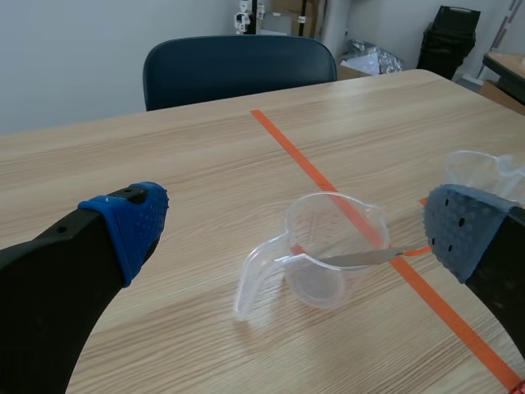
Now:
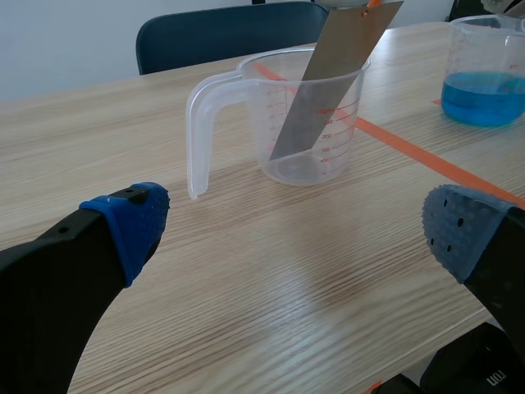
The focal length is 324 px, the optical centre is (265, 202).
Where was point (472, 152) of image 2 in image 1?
[446, 273]
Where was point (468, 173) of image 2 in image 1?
[443, 300]
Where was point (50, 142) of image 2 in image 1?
hidden
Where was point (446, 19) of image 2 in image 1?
[426, 26]
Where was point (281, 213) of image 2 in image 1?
[307, 335]
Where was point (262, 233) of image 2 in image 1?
[295, 357]
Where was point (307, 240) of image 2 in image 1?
[328, 368]
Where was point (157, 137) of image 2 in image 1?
[186, 220]
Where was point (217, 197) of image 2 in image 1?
[254, 311]
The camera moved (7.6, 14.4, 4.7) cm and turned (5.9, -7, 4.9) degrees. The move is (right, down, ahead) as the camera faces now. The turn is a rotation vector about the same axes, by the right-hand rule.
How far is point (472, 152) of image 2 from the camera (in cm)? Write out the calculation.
Match in image 1: (446, 273)
Lens distortion: small
Corrected for the turn = (446, 273) rotated by (-5.9, 7, -4.9) degrees = (516, 297)
Parallax in y = 297 − 152 = 145 px
Pixels from centre = 297 − 202 = 95 px
Depth = (focal length × move down − pixels from centre × move ahead) / parallax = (324 × 14.4 − 95 × 4.7) / 145 = (4665.6 − 446.5) / 145 = 4219.1 / 145 = 29.1 cm
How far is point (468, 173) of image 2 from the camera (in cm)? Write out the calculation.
Match in image 1: (443, 300)
Lens distortion: small
Corrected for the turn = (443, 300) rotated by (-5.9, 7, -4.9) degrees = (517, 328)
Parallax in y = 328 − 173 = 155 px
Pixels from centre = 328 − 202 = 126 px
Depth = (focal length × move down − pixels from centre × move ahead) / parallax = (324 × 14.4 − 126 × 4.7) / 155 = (4665.6 − 592.2) / 155 = 4073.4 / 155 = 26.3 cm
